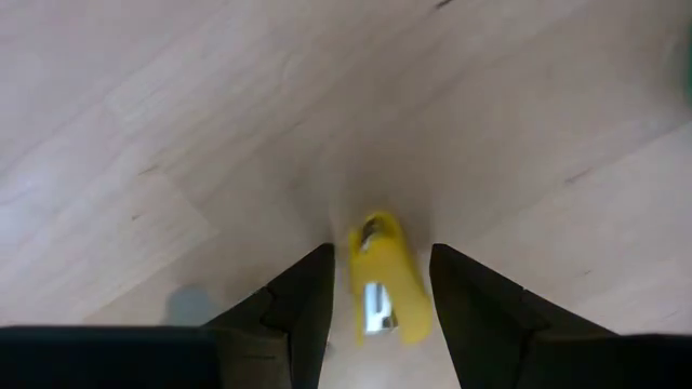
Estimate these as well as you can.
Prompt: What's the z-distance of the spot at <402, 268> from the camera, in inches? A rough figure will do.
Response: 4

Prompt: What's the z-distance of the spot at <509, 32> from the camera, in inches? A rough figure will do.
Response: 3

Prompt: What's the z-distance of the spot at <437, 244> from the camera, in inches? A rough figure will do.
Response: 4

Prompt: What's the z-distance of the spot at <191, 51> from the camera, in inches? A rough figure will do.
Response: 3

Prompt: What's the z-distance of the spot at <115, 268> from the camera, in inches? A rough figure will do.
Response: 4

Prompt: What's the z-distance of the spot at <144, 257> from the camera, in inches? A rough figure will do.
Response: 4

